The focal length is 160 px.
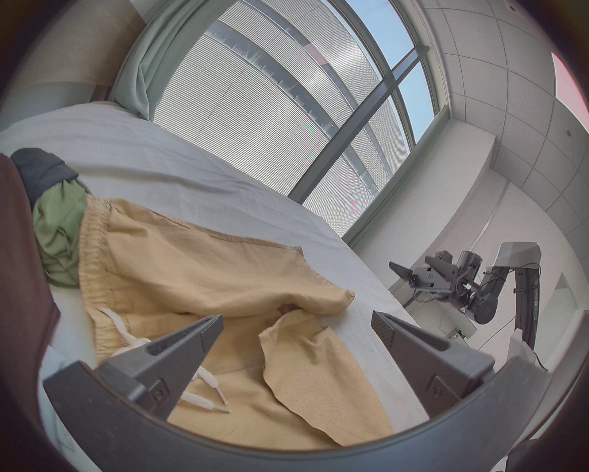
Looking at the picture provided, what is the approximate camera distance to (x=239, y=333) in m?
0.165

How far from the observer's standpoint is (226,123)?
85.5 cm

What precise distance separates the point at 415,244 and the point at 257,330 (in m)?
2.051

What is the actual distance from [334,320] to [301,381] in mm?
176

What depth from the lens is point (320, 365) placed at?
187 millimetres

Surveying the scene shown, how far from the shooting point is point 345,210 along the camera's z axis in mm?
1841

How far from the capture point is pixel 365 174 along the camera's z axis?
1639mm

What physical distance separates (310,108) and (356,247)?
1.687 meters

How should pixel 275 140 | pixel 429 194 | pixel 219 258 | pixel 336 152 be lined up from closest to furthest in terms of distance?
1. pixel 219 258
2. pixel 275 140
3. pixel 336 152
4. pixel 429 194

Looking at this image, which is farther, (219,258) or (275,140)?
(275,140)

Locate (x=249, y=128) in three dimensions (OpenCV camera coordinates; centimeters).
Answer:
(-31.3, -74.5, 94.8)

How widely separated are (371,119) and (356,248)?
1.524m

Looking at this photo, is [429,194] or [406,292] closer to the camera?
[429,194]

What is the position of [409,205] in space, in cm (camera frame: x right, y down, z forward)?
(146.1, -40.0, 171.8)

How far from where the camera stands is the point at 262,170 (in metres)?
1.206

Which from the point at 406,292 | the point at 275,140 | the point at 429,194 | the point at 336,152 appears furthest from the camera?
the point at 406,292

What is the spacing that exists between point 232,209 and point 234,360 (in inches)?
14.66

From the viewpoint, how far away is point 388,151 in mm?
1568

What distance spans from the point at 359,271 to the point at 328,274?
16.18 inches

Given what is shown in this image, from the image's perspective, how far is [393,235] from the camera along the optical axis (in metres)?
1.794

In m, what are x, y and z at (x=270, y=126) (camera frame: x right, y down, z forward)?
(-0.172, -0.799, 1.005)

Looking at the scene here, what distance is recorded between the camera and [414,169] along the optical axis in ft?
5.671
